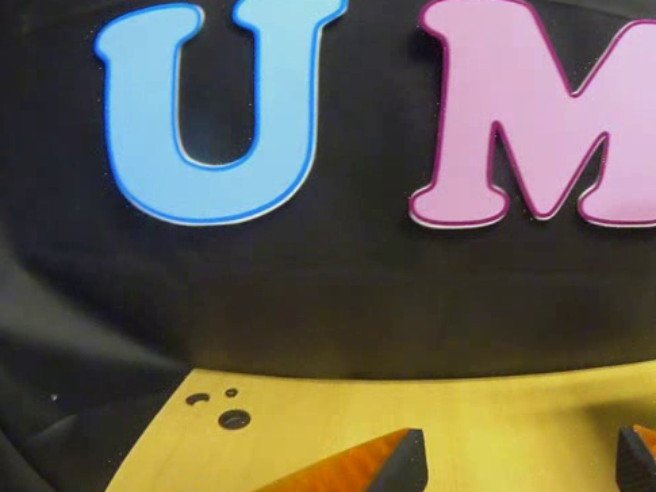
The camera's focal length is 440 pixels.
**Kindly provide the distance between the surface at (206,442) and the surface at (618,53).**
32.4 inches

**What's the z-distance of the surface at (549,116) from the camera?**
16.8 inches

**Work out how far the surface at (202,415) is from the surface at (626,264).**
27.8 inches

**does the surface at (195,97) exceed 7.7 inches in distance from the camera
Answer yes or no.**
yes

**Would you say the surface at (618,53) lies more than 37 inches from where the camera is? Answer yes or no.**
no

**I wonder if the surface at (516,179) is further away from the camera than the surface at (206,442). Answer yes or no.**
no

